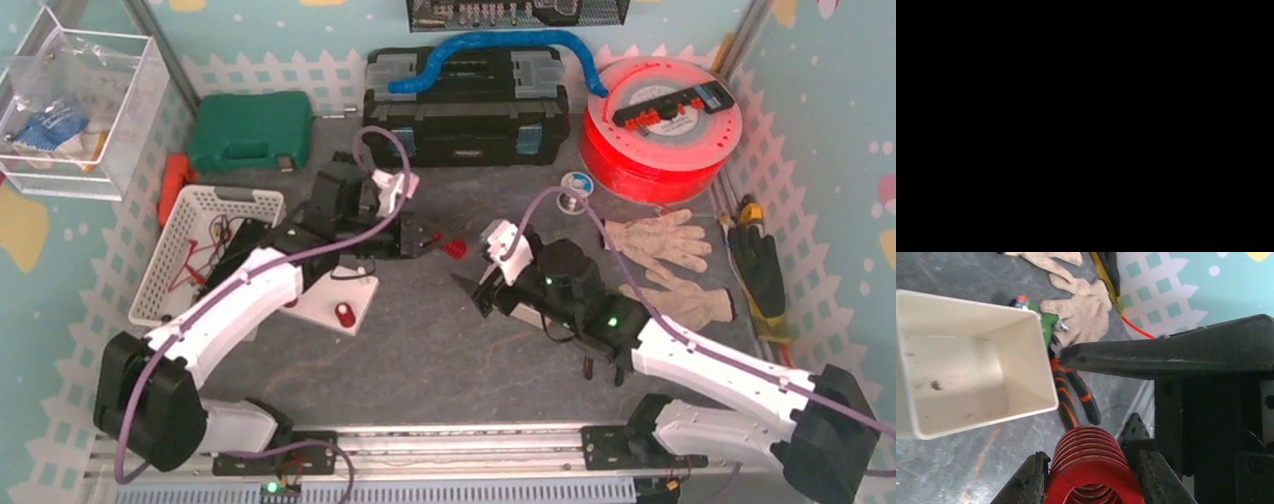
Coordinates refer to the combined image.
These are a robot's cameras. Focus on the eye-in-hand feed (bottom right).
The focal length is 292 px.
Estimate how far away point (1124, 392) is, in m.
0.580
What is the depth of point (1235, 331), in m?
0.100
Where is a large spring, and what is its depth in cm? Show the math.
Pixel: (1093, 496)
Opposite edges: (1046, 490), (1141, 490)
Size in the image = 1141 - 1046 = 95 px
Physical size ≈ 2.6 cm
Distance from the camera = focal length * physical size / size in the image = 292 * 2.6 / 95 = 8.0 cm
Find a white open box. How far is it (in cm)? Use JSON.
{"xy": [960, 373], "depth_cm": 30.4}
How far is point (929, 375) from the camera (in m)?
0.277
